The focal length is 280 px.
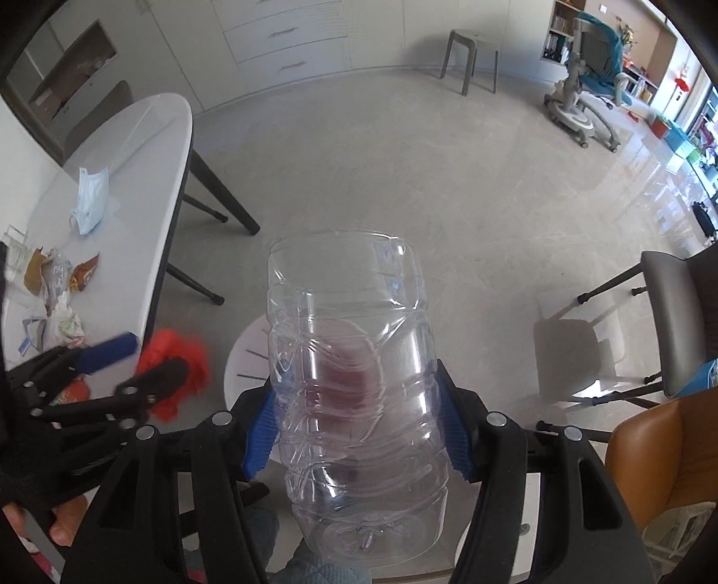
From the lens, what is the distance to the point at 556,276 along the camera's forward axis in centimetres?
89.6

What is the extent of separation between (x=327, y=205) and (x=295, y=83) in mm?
1265

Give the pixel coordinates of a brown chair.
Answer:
[660, 454]

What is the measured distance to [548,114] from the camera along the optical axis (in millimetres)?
1249

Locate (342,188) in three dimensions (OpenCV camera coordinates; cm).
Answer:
(-6.7, -45.9, 110.9)

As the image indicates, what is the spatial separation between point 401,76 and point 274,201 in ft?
4.297

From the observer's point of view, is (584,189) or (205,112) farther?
(205,112)

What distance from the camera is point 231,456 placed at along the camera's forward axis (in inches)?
2.53

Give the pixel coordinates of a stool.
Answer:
(471,59)

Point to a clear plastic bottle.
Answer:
[355,387]

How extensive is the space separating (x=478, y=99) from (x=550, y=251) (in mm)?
1117

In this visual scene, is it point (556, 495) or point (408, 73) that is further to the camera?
point (408, 73)

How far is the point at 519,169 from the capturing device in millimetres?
1083

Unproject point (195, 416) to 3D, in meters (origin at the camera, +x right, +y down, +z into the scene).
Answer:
(-0.615, 0.454, 0.846)

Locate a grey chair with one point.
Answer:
(673,315)

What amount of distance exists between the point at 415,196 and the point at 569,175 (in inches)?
36.99

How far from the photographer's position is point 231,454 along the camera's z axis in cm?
6.5

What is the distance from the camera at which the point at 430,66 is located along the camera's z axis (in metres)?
1.431

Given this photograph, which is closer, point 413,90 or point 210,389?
point 210,389

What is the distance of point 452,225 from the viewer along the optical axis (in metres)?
1.004

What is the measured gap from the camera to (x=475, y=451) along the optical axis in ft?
0.223
